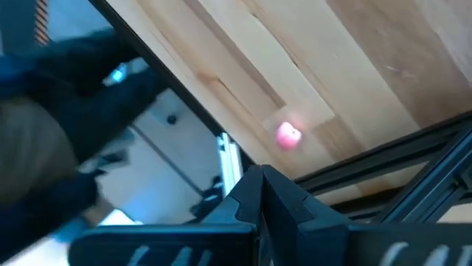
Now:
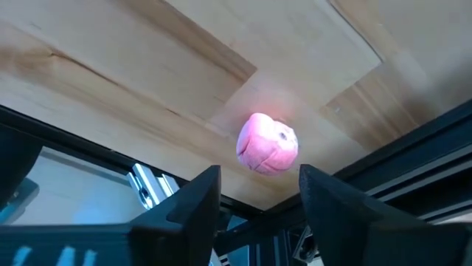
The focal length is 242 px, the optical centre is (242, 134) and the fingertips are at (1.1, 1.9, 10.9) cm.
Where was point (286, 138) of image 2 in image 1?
[293, 135]
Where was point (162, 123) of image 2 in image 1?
[244, 117]
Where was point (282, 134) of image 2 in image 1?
[294, 131]
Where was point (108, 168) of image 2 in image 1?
[211, 130]
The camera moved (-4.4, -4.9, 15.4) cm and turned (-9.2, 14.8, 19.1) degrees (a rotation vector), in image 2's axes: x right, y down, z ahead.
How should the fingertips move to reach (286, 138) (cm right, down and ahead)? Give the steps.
In image 1: (293, 135)
Lens distortion: small
Corrected for the turn = (293, 135) rotated by (9.2, -14.8, -19.1) degrees = (222, 90)
Parallax in x = 222 - 286 = -64 px
Pixels from centre = 222 - 242 = -20 px
Depth = (focal length * move right - pixels from centre * move ahead) / parallax = (242 * (-4.4) - (-20) * 15.4) / (-64) = (-1064.8 - (-308)) / (-64) = -756.8 / (-64) = 11.8 cm
Right of the camera = (x - centre x) * depth / focal length = (286 - 242) * 11.8 / 242 = 2.1 cm
Down from the camera = (y - centre y) * depth / focal length = (138 - 134) * 11.8 / 242 = 0.2 cm
Offset = (right, down, depth) - fingertips = (2.1, 0.2, 11.8) - (1.1, 1.9, 10.9) = (1.0, -1.7, 0.9) cm
Would the fingertips close on that exact spot? maybe
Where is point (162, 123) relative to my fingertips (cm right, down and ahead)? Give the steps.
In image 1: (244, 117)
Lens distortion: small
Corrected for the turn = (244, 117) rotated by (9.2, -14.8, -19.1) degrees = (168, 87)
Parallax in y = 87 - 123 = -36 px
Pixels from centre = 87 - 134 = -47 px
Depth = (focal length * move down - pixels from centre * move ahead) / parallax = (242 * (-4.9) - (-47) * 15.4) / (-36) = (-1185.8 - (-723.8)) / (-36) = -462 / (-36) = 12.8 cm
Right of the camera = (x - centre x) * depth / focal length = (162 - 242) * 12.8 / 242 = -4.2 cm
Down from the camera = (y - centre y) * depth / focal length = (123 - 134) * 12.8 / 242 = -0.6 cm
Offset = (right, down, depth) - fingertips = (-4.2, -0.6, 12.8) - (1.1, 1.9, 10.9) = (-5.3, -2.5, 1.9) cm
Would the fingertips close on that exact spot? no
